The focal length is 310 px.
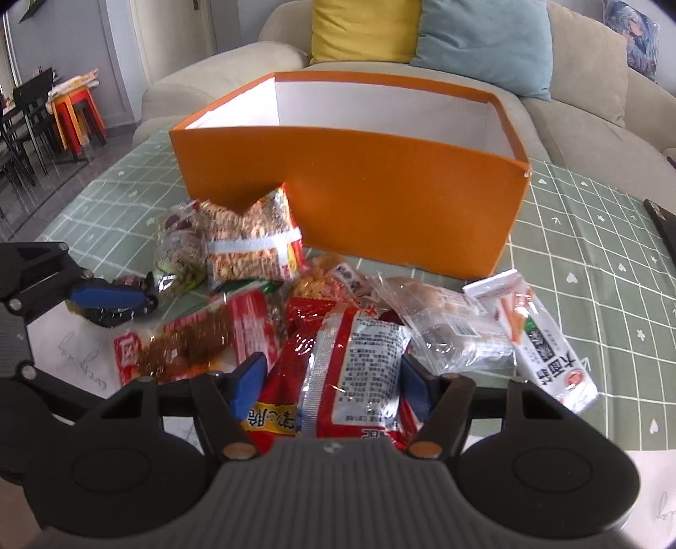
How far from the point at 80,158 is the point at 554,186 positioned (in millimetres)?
2671

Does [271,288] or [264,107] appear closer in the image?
[271,288]

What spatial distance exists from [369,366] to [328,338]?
0.84 inches

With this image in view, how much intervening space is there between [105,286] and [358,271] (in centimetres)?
19.5

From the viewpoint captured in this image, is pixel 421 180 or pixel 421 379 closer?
pixel 421 379

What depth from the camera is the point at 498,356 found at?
7.68 inches

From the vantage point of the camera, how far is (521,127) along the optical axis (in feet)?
1.697

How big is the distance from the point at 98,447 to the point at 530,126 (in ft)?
2.596

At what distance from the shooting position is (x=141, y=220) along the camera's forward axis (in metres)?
0.337

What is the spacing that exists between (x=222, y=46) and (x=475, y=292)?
2992mm

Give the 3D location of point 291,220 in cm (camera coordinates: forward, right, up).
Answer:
(24.2, -3.3, 5.0)

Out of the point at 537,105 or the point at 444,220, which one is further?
the point at 537,105

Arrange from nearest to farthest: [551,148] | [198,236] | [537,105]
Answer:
[198,236], [551,148], [537,105]

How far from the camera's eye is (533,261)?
0.268m

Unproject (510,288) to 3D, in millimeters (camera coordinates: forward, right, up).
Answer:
(234, 146, -3)

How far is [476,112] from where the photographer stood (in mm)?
317

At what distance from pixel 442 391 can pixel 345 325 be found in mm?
56

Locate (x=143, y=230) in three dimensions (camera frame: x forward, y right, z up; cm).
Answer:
(32.3, -22.6, 6.5)

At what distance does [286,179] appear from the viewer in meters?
0.235

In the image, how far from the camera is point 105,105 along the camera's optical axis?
1.619m

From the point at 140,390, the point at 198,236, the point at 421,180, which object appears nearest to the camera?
the point at 140,390

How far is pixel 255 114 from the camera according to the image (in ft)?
1.152

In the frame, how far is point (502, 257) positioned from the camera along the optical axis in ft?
0.895
